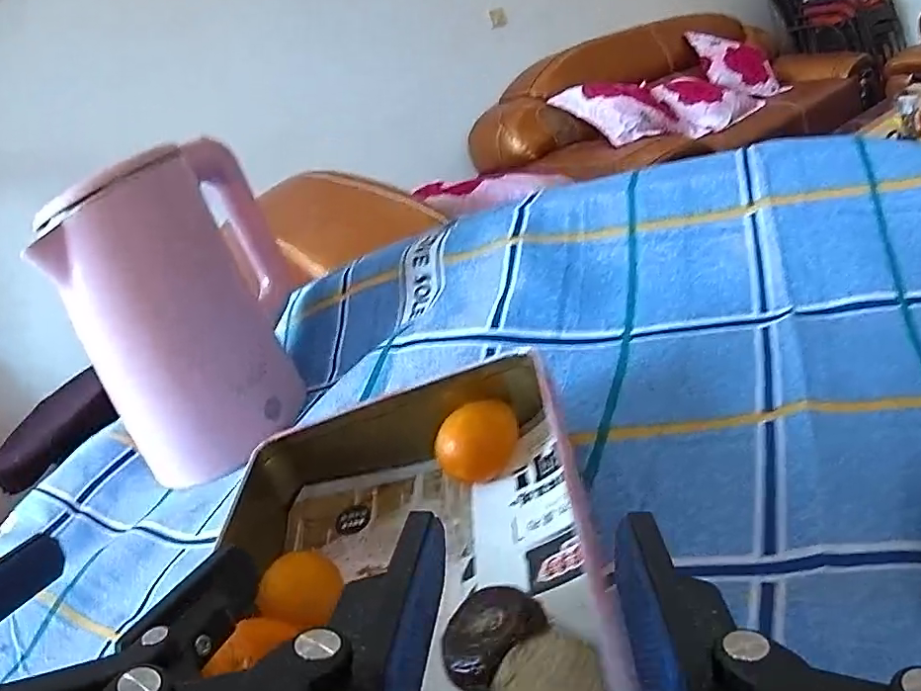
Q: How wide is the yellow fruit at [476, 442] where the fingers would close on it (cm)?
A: Probably around 3.6 centimeters.
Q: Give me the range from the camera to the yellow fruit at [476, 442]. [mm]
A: Maybe 262 millimeters.
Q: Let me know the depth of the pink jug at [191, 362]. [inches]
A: Close to 13.7 inches.
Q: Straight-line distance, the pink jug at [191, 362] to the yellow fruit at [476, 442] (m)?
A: Approximately 0.215 meters.
